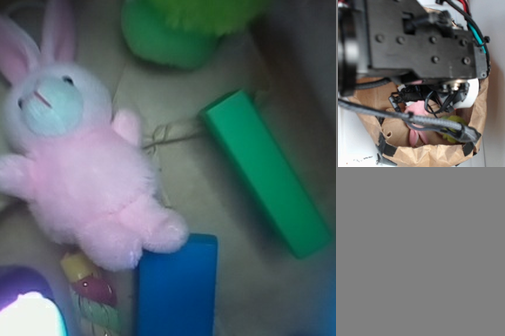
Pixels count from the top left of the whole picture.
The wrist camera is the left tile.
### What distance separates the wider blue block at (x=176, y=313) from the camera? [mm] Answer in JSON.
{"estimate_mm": 159}

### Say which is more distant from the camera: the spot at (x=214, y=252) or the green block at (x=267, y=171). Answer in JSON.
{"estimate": "spot at (x=214, y=252)"}

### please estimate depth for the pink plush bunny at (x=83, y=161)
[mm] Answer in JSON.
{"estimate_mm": 128}

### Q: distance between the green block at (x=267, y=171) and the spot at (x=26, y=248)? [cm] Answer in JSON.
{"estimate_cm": 10.8}

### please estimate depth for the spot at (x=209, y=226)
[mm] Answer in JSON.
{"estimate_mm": 173}

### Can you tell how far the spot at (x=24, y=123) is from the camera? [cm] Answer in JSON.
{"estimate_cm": 13.0}

